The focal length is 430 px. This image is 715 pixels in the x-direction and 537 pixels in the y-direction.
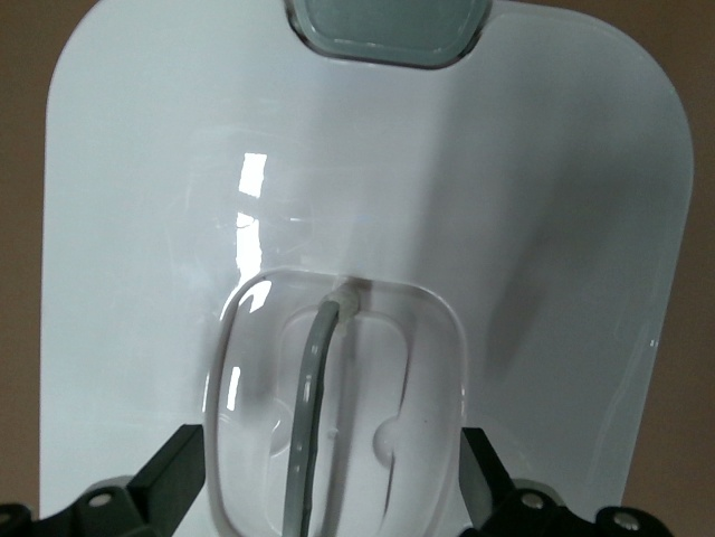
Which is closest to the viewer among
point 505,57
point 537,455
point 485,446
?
point 485,446

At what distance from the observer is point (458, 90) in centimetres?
16.6

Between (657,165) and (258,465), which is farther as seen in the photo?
(258,465)

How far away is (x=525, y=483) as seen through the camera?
185 mm

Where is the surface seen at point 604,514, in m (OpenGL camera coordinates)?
(0.056, -0.055, -0.099)

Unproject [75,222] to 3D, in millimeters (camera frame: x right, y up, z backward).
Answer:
(-121, 22, -182)

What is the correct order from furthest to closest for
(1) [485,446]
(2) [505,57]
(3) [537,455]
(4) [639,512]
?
(3) [537,455] → (2) [505,57] → (1) [485,446] → (4) [639,512]

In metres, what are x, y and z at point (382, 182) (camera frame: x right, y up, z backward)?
(0.009, 0.036, -0.173)

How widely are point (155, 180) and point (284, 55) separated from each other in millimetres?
72

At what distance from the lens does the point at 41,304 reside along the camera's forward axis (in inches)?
7.45

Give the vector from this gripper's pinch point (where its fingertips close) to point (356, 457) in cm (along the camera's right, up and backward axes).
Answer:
(0.9, -2.0, -2.9)

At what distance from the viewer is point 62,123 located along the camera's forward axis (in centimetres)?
17.4

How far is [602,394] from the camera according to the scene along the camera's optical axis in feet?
0.61

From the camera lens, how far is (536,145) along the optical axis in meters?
0.17

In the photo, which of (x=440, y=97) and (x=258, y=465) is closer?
(x=440, y=97)

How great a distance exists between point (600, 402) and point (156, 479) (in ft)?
0.57

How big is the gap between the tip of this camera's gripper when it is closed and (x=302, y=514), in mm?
42

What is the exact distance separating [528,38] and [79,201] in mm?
191

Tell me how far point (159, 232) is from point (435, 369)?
13.1 centimetres

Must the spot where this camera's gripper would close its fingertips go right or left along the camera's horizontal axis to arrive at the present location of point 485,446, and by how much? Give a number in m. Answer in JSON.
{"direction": "right", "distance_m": 0.049}

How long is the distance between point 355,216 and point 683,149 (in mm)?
130

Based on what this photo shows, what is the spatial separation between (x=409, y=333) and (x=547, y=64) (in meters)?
0.12

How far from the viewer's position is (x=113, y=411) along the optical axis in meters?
0.20

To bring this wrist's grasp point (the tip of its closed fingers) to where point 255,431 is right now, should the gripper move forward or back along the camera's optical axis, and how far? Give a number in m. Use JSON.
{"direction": "forward", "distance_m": 0.030}

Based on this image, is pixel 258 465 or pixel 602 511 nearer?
pixel 602 511

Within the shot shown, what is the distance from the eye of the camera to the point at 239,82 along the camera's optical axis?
0.553 feet

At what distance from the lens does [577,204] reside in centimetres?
17.2
